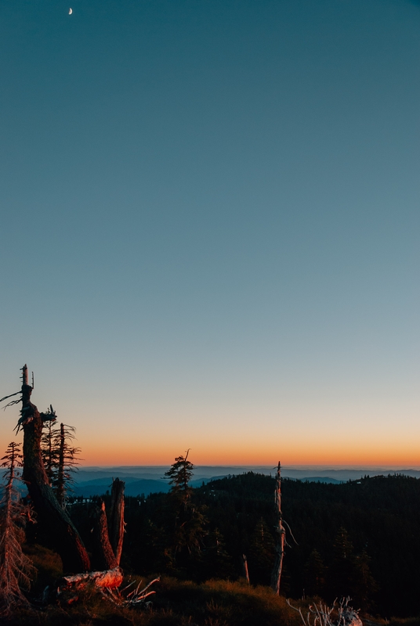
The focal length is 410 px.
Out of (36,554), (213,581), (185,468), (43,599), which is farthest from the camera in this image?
(185,468)

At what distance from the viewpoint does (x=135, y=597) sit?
14117 millimetres

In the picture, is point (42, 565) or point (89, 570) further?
point (42, 565)

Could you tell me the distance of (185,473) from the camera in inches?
1384

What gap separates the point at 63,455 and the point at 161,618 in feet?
86.7

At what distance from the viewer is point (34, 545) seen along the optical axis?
31984mm

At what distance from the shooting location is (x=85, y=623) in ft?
35.8

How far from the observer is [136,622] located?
11.6 m

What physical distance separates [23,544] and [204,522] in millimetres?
14729

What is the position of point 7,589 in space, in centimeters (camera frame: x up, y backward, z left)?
(-835, -1231, 611)

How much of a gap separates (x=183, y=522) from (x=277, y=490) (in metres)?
9.09

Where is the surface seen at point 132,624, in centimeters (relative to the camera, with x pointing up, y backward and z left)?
(-866, -1135, 215)

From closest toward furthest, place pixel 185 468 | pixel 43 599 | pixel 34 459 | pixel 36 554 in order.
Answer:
1. pixel 43 599
2. pixel 34 459
3. pixel 36 554
4. pixel 185 468

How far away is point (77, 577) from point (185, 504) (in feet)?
76.6

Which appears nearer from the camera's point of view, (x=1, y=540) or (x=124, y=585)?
(x=1, y=540)

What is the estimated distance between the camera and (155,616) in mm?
12312

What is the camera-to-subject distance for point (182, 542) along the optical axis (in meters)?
33.3

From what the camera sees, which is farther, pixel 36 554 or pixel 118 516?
pixel 36 554

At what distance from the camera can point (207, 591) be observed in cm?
1575

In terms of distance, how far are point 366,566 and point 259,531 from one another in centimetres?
1046

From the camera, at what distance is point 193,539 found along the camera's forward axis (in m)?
34.0

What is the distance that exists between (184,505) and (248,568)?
15.6m

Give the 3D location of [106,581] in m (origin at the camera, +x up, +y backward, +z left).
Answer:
(-9.11, -13.82, 3.51)
